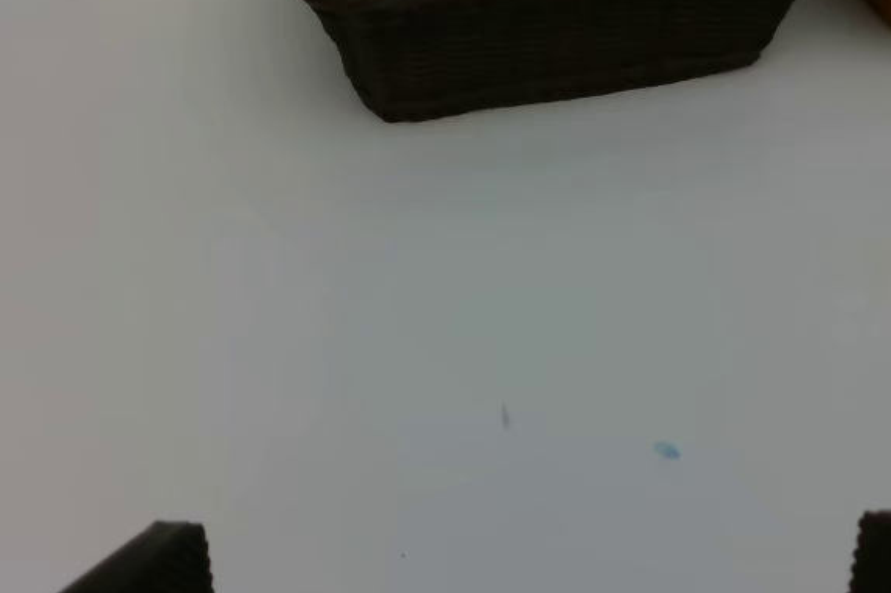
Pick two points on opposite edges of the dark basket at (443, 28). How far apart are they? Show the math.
Actual span ≈ 26.0 cm
Edges: (326, 30), (775, 30)
Apparent span = 775 - 326 = 449 px
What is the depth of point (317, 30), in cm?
62.6
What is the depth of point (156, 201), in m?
0.526
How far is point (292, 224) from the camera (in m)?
0.515
